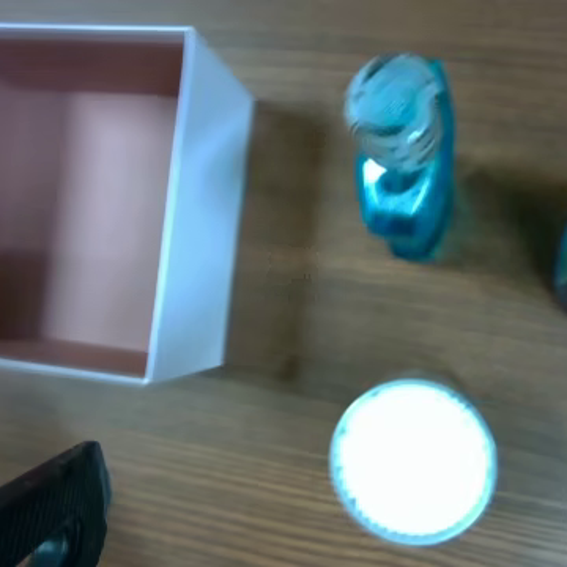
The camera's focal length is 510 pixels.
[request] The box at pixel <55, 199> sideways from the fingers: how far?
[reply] left by 23 centimetres
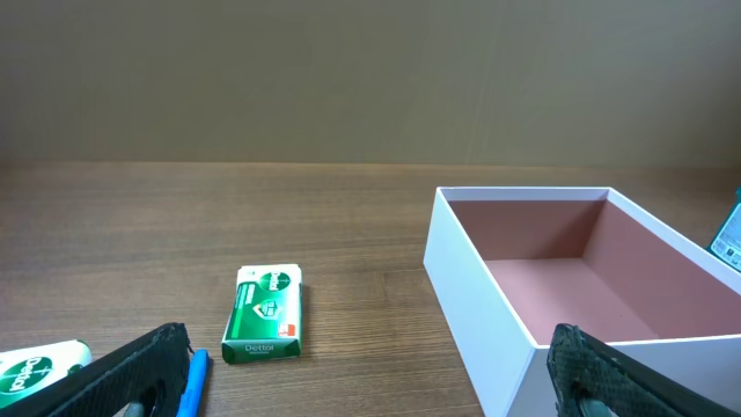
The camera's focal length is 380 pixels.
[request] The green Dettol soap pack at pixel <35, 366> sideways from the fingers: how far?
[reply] left by 22 centimetres
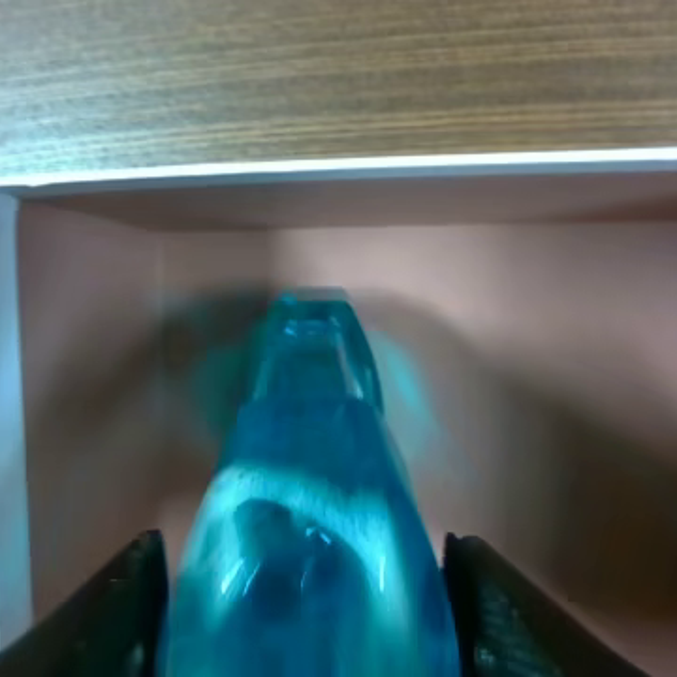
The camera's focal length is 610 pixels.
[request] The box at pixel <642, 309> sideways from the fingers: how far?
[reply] right by 10 centimetres
